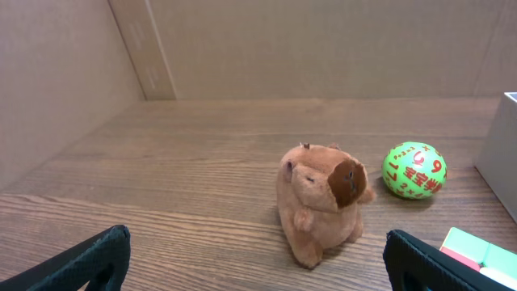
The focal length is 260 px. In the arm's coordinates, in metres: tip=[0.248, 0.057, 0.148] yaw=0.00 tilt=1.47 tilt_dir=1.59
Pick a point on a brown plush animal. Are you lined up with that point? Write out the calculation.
Brown plush animal: at (324, 190)
Spot straight below the gripper: below the image
Offset right in the image ≈ 0.046 m
Offset up in the image ≈ 0.098 m
Image right, in the arm's axes = (cos(yaw), sin(yaw)) = (cos(0.00), sin(0.00)) = (1.000, 0.000)
Image up, in the arm's axes = (-sin(yaw), cos(yaw)) = (0.000, 1.000)
Move = offset right × image right + offset up × image up = 0.046 × (1.000, 0.000) + 0.098 × (0.000, 1.000) = (0.046, 0.098) m
New position = tip + move = (0.248, 0.057) + (0.046, 0.098) = (0.294, 0.155) m
Length of the move = √(0.046² + 0.098²) = 0.108 m
Lined up (within 0.02 m)? 0.108 ≥ 0.02, so no
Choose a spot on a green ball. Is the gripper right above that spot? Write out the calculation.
Green ball: at (414, 165)
Spot straight below the gripper: below the image
Offset right in the image ≈ 0.155 m
Offset up in the image ≈ 0.163 m
Image right, in the arm's axes = (cos(yaw), sin(yaw)) = (cos(0.00), sin(0.00)) = (1.000, 0.000)
Image up, in the arm's axes = (-sin(yaw), cos(yaw)) = (0.000, 1.000)
Move = offset right × image right + offset up × image up = 0.155 × (1.000, 0.000) + 0.163 × (0.000, 1.000) = (0.155, 0.163) m
New position = tip + move = (0.248, 0.057) + (0.155, 0.163) = (0.403, 0.220) m
Length of the move = √(0.155² + 0.163²) = 0.225 m
Lined up (within 0.02 m)? 0.225 ≥ 0.02, so no
